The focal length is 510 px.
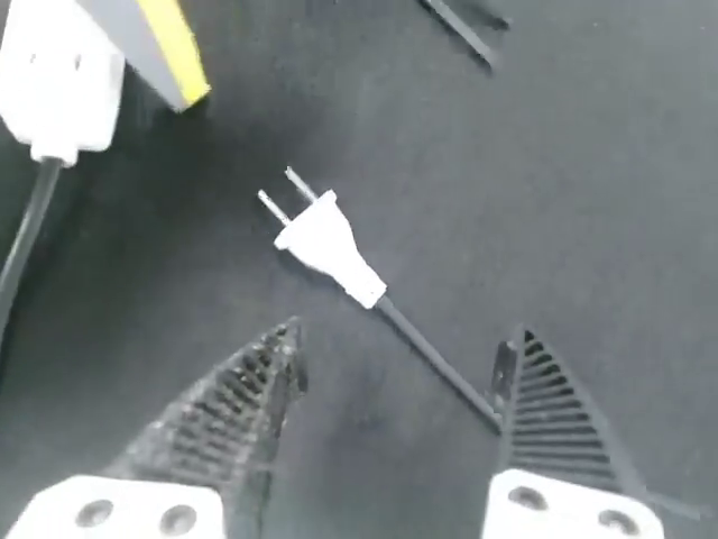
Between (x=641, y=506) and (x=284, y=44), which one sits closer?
(x=641, y=506)

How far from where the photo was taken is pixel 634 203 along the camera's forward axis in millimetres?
219

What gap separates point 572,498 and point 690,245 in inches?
7.47

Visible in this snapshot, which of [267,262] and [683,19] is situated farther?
[683,19]

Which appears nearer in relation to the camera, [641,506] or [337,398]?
[641,506]

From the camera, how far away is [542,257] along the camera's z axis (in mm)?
199

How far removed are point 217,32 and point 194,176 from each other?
0.06 metres

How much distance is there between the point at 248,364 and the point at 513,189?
0.14 meters

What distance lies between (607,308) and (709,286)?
2.15 inches

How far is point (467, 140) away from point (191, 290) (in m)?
0.12

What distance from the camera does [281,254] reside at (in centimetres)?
17.4

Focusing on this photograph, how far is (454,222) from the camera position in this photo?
0.19m

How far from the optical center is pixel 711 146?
24.1 centimetres

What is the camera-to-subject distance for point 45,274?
15.4 cm

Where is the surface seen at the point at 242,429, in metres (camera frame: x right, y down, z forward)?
(-0.019, 0.029, 0.091)

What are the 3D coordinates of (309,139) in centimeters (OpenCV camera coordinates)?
(-1.6, -4.6, 18.9)

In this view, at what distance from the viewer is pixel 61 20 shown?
15.5 cm

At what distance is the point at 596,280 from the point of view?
0.20 metres

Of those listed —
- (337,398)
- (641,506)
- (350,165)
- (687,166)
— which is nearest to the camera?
(641,506)

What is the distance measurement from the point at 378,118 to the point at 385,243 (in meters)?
0.05

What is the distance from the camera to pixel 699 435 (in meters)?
0.20

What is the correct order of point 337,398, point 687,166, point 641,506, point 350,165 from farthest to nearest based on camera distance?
1. point 687,166
2. point 350,165
3. point 337,398
4. point 641,506

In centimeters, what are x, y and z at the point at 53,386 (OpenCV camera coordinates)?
(-8.5, 3.5, 14.6)
